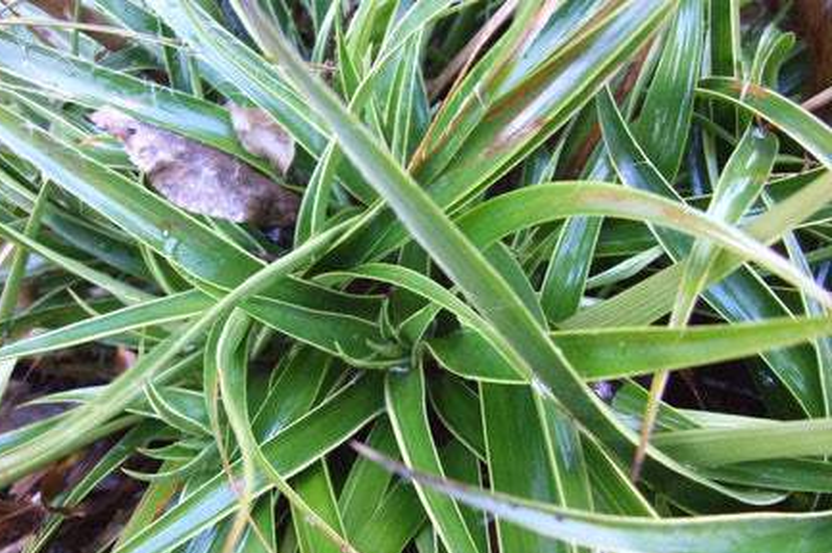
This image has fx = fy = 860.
Measure the brown plant debris near x=200, y=173 for me, longest side. Tell me briefly.
Answer: 6.0 cm or so.
Depth of the brown plant debris near x=200, y=173 from the viewer? Tell me briefly.
Answer: The camera is 22.5 cm from the brown plant debris near x=200, y=173.
